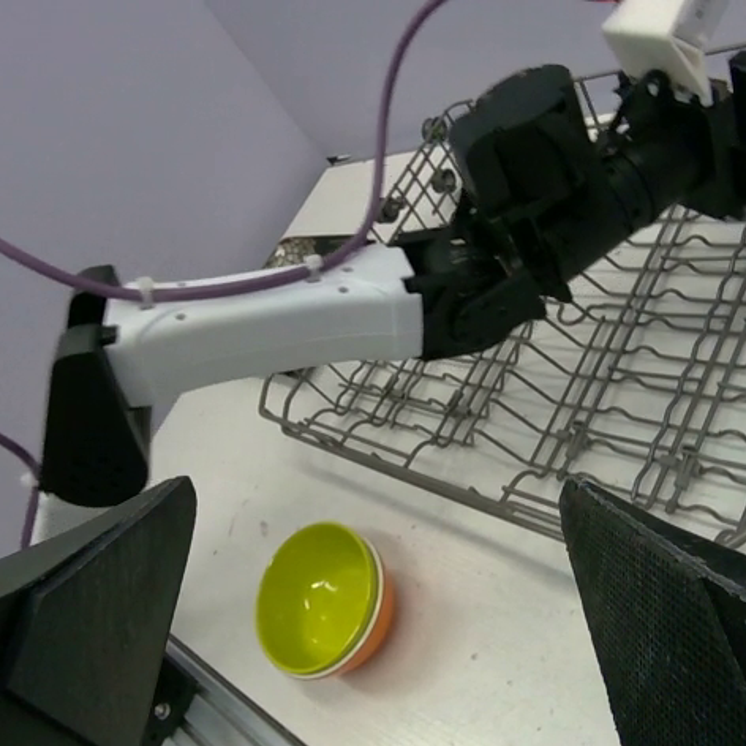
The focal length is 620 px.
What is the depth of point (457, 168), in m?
0.342
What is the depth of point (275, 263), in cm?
88.6
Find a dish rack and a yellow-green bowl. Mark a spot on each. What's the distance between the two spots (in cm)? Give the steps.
Dish rack: pixel (677, 388), depth: about 45.7 cm
Yellow-green bowl: pixel (315, 609), depth: about 51.7 cm
Offset across the image: about 33.0 cm
Depth offset = 51.7 - 45.7 = 6.0 cm
Total distance = sqrt(offset across the image^2 + depth offset^2) = sqrt(33.0^2 + 6.0^2) = 33.5 cm
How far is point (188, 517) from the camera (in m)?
0.142
